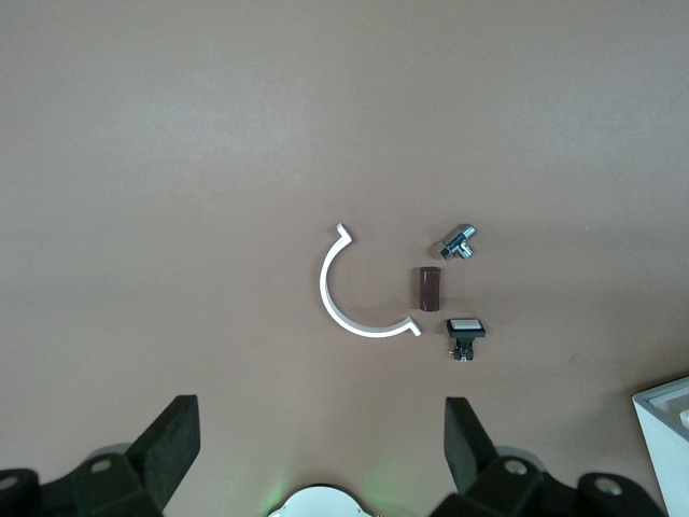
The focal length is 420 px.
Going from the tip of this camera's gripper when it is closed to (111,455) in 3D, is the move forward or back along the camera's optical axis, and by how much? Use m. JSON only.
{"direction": "back", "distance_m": 0.054}

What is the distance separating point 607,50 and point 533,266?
30.2cm

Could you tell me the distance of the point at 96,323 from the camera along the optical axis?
25.69 inches

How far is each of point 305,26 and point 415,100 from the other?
17.6 cm

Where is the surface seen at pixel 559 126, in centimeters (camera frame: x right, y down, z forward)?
(29.0, -18.7, 56.8)

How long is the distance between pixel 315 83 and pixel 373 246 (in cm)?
23.8

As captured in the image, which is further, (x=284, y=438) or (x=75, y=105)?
(x=284, y=438)

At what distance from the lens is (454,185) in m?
0.59

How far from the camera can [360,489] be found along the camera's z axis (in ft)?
2.30

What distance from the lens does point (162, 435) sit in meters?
0.12

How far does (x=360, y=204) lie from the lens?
599 mm

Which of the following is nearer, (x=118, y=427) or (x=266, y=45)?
(x=266, y=45)

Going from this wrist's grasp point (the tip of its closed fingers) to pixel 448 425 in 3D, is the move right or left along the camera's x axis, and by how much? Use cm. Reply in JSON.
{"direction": "right", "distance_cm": 4.7}

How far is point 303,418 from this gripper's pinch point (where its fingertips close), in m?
0.55

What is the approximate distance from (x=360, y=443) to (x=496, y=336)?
0.919 ft

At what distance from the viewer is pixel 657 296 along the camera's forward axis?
61.4 centimetres

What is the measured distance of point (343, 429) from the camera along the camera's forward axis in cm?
67.7

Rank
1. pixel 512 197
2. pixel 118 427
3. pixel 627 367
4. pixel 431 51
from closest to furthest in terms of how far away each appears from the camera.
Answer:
1. pixel 431 51
2. pixel 512 197
3. pixel 627 367
4. pixel 118 427

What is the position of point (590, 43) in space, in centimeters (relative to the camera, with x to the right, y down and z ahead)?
(32.0, -28.9, 54.5)

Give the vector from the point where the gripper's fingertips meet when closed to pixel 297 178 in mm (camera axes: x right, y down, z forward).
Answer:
(-61, -183, 430)

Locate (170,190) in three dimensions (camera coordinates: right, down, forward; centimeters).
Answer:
(-25.8, -10.6, 60.4)

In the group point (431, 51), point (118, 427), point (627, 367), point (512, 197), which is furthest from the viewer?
point (118, 427)

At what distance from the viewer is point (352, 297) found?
2.063 feet

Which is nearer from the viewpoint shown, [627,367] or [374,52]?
[374,52]

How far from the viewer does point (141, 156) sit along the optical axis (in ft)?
1.95

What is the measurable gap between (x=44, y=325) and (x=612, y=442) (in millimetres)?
926

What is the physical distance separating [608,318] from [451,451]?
60.3 cm
